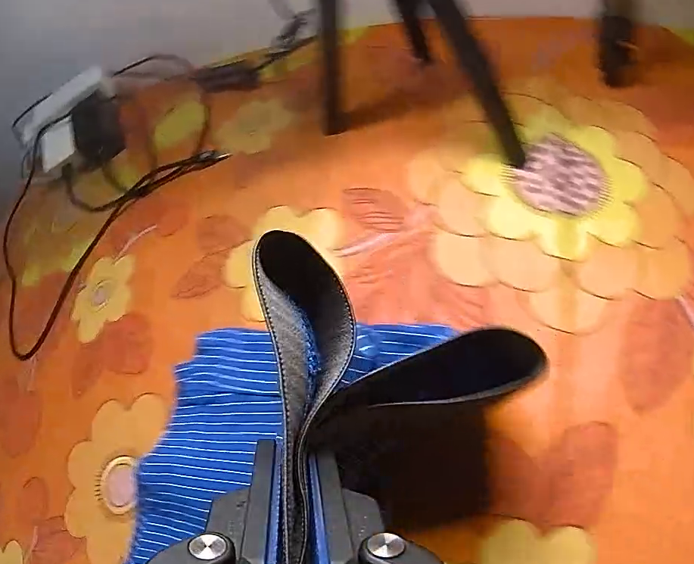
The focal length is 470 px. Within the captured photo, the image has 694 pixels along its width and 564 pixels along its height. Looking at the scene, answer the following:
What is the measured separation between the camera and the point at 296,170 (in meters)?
0.29

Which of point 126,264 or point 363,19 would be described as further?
point 363,19

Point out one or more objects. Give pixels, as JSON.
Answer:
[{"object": "black waistband", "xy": [306, 328]}]

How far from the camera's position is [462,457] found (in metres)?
0.18

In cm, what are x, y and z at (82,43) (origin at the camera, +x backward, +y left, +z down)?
(-39.0, 25.9, -26.0)

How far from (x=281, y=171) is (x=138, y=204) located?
0.13 metres

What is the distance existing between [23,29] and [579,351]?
22.03 inches

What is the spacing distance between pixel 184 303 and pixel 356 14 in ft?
0.91

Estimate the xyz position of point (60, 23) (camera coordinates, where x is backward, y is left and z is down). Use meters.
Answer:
(-0.362, 0.274, -0.277)

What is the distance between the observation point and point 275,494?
91mm

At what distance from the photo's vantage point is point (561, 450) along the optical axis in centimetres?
16.7

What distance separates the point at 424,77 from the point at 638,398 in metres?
0.24

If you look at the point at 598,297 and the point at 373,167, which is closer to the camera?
the point at 598,297

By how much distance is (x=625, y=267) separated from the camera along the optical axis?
7.60 inches

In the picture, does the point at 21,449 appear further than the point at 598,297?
Yes

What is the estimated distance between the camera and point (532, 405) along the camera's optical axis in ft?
0.59

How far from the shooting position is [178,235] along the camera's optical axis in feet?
0.99

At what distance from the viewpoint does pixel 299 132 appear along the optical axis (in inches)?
12.23
